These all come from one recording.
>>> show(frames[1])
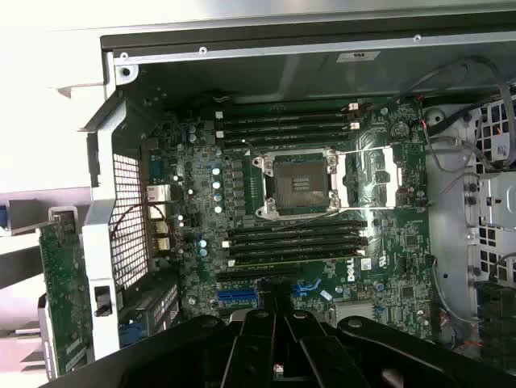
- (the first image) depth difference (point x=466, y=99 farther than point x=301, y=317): 25.5 centimetres.
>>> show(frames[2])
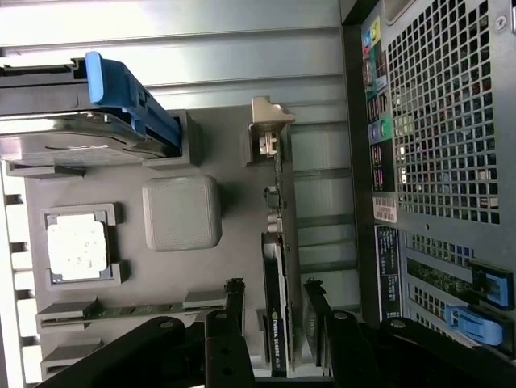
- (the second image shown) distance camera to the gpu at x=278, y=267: 19.0 centimetres.
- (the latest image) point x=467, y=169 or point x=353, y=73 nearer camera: Point x=467, y=169.
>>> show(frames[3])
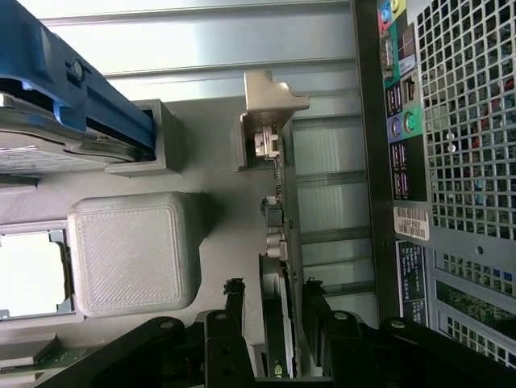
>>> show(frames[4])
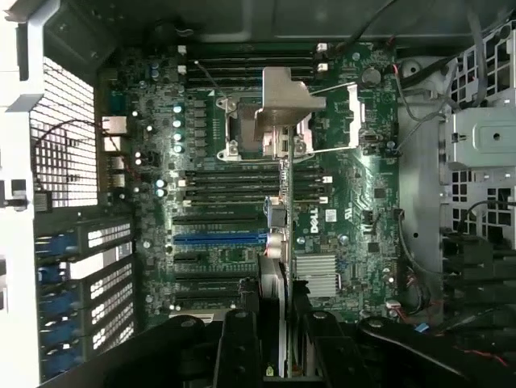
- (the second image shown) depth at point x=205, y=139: 26.3 centimetres.
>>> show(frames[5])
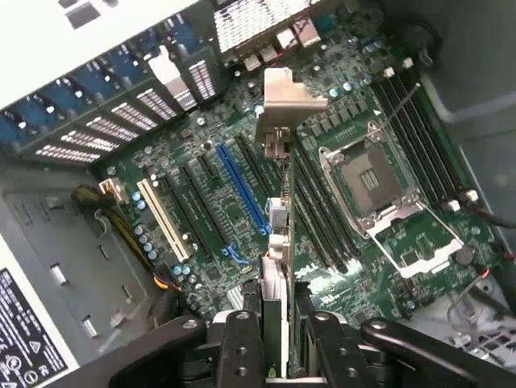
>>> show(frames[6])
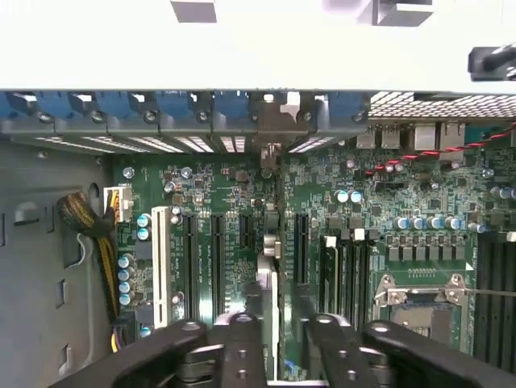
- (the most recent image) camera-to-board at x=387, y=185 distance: 22.7 centimetres.
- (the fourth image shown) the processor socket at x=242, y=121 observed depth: 33.6 centimetres.
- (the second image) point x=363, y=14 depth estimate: 23.6 centimetres.
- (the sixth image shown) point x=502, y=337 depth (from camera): 24.9 centimetres.
